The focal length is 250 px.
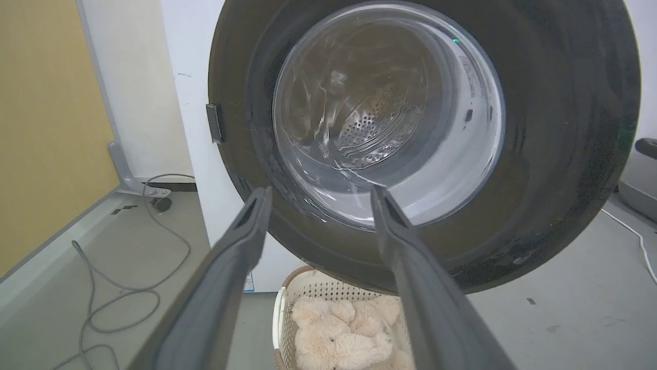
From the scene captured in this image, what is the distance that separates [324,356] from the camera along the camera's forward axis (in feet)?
1.36

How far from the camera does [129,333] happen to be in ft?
1.84

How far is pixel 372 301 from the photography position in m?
0.56

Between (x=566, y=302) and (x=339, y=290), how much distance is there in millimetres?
659

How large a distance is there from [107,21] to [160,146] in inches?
17.65

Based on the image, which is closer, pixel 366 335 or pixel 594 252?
pixel 366 335

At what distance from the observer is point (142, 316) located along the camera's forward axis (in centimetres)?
60.0

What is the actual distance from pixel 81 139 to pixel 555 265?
1.60 metres

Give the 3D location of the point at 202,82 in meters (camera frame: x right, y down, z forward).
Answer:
(-0.195, -0.149, 0.386)

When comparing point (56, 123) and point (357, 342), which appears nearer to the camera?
point (357, 342)

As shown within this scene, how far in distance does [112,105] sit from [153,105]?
0.507 ft

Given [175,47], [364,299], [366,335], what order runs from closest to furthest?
[175,47] < [366,335] < [364,299]

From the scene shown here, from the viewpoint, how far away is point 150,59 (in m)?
0.84

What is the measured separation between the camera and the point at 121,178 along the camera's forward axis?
972 mm

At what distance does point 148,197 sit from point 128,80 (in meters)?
0.46

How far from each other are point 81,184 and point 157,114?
0.34m

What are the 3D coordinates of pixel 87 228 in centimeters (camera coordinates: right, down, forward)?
(-83.4, 17.2, 83.5)

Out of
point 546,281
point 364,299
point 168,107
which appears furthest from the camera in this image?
point 168,107

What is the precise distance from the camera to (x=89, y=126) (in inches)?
32.23

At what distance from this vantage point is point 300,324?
468 millimetres

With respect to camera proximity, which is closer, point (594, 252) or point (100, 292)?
point (100, 292)

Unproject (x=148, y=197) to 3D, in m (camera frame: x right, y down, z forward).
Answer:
(-0.749, 0.076, 1.034)

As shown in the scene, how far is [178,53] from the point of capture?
1.201 feet
